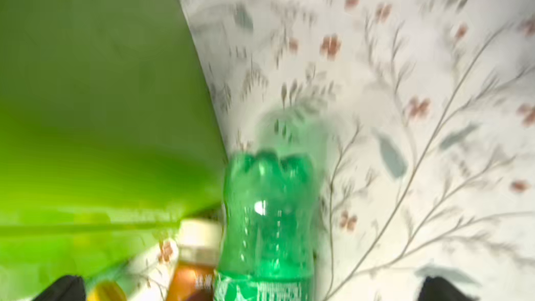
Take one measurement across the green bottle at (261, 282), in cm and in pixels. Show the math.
Physical span ~ 5.6 cm
Edges: (216, 281), (313, 285)
Span in pixels = sqrt((313 - 216)**2 + (285 - 281)**2) = 97 px
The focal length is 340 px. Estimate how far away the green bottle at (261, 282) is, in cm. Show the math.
Distance = focal length * physical span / span in pixels = 340 * 5.6 / 97 = 19.6 cm
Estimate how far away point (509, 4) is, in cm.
23.0
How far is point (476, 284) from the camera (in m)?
0.197
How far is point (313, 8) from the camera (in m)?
0.291
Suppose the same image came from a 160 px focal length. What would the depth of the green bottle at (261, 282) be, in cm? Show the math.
Distance = focal length * physical span / span in pixels = 160 * 5.6 / 97 = 9.2 cm
